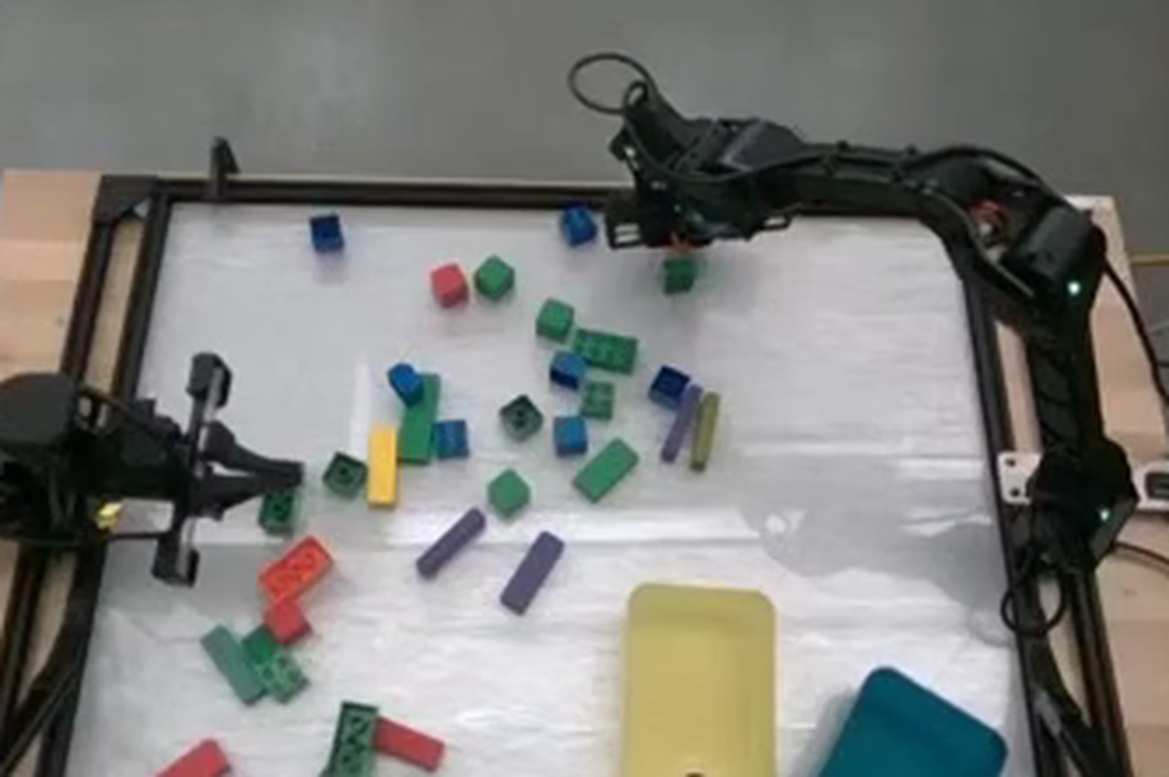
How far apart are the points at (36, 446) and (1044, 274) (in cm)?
70.8
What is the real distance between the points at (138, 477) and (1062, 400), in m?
0.692
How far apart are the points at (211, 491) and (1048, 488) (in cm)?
67.6
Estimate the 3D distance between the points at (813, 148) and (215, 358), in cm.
49.9
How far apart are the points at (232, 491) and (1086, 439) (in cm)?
67.1
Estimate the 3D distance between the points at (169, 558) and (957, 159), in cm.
64.3
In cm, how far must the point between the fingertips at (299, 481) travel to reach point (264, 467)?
3.0
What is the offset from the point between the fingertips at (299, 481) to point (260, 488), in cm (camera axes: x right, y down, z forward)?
-2.8, 0.4, -1.2
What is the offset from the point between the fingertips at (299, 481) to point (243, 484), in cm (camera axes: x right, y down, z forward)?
-4.1, 0.1, -1.4
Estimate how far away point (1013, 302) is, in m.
0.770
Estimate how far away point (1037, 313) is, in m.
0.761
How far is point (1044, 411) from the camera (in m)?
0.871
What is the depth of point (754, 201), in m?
0.910
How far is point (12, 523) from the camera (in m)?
0.918
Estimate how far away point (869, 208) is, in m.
0.836
